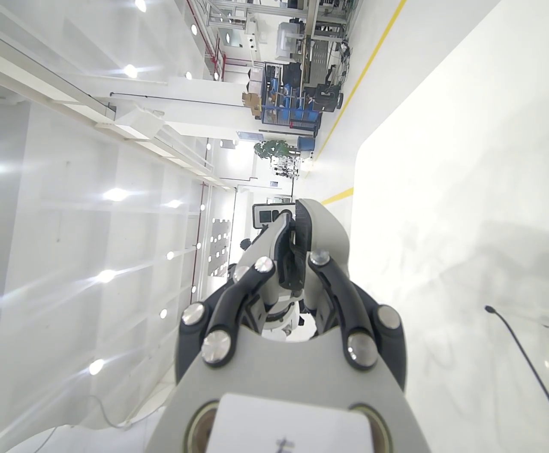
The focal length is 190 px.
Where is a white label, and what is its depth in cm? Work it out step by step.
Pixel: (248, 424)
Edges: (214, 423), (368, 423)
Apparent size = 368 − 214 = 154 px
True size ≈ 3.6 cm
Distance = focal length × true size ÷ apparent size = 190 × 3.6 ÷ 154 = 4.4 cm
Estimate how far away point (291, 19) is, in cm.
348.4
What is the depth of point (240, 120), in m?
5.278
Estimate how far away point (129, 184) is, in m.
4.887
